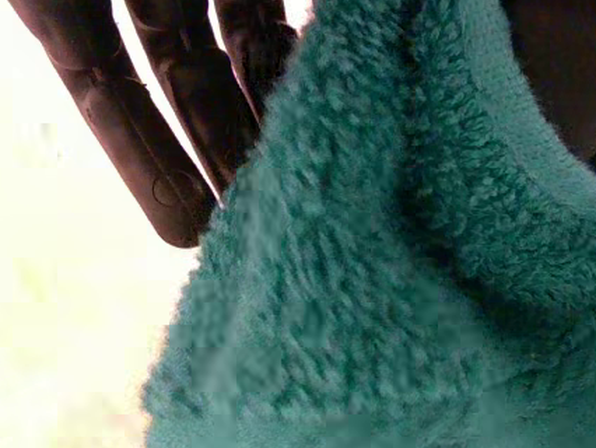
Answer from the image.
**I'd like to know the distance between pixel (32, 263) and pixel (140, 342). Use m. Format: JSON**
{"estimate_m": 0.130}

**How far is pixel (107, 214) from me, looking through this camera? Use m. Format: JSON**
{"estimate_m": 0.554}

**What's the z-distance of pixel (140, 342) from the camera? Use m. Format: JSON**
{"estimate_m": 0.527}

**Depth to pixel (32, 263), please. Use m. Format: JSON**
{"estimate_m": 0.540}

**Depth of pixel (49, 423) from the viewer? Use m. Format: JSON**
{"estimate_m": 0.510}

